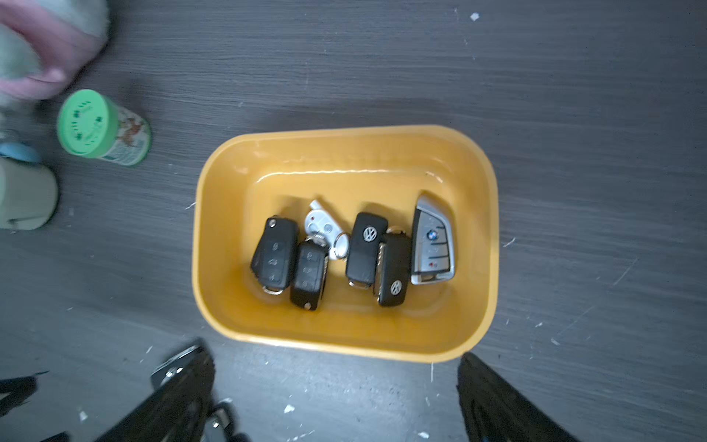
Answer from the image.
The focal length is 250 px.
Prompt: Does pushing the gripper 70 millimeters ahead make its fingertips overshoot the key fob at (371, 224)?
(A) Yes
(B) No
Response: (B) No

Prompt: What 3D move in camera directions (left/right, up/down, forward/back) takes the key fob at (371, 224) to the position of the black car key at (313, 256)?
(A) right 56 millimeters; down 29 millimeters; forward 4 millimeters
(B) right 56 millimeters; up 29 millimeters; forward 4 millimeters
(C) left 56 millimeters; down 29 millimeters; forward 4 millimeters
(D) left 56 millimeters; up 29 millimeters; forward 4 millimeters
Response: (C) left 56 millimeters; down 29 millimeters; forward 4 millimeters

